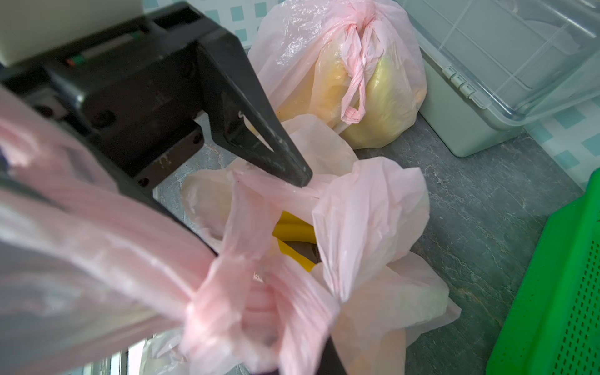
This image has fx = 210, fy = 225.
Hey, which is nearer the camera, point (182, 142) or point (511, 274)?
Point (182, 142).
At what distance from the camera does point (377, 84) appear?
25.6 centimetres.
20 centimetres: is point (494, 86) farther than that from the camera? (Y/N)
Y.
